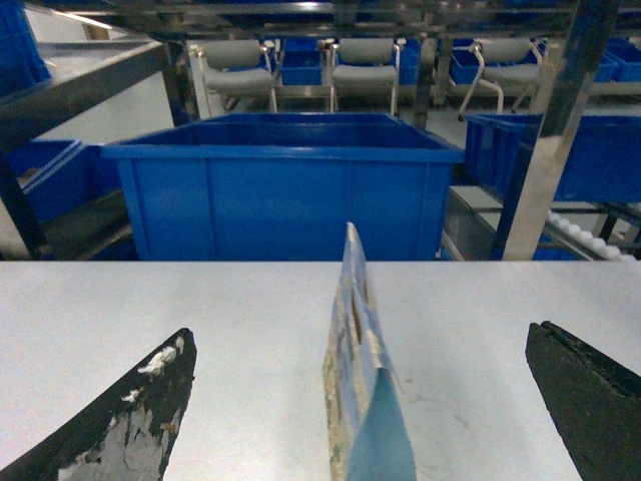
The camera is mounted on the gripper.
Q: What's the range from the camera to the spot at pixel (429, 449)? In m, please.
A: About 0.302 metres from the camera.
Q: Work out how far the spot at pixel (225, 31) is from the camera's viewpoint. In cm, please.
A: 87.3 centimetres.
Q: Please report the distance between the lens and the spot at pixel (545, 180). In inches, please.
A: That's 17.5 inches.
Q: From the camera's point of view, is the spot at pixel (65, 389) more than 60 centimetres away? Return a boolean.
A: False
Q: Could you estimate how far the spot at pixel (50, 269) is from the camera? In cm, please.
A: Close to 49.5 centimetres.
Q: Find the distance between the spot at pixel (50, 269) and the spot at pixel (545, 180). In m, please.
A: Looks like 0.593 metres.
